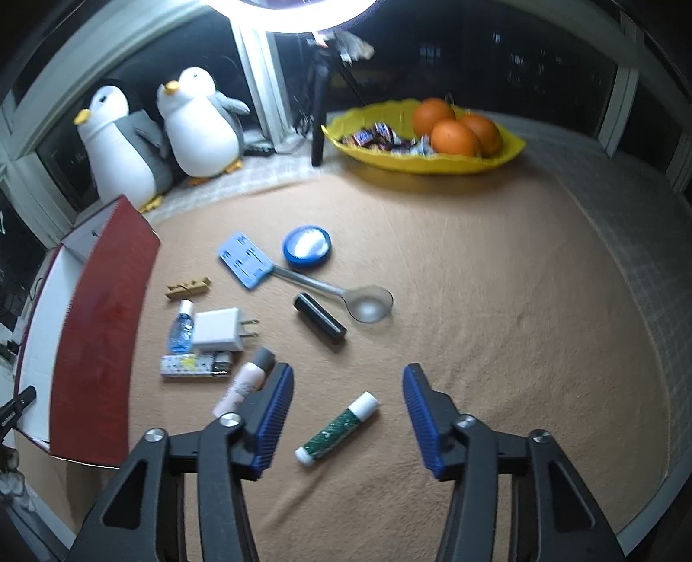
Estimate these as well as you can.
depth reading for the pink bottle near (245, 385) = 0.19 meters
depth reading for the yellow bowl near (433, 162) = 0.27 meters
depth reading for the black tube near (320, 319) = 0.22 meters
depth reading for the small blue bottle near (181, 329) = 0.23 meters
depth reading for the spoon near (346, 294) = 0.24 meters
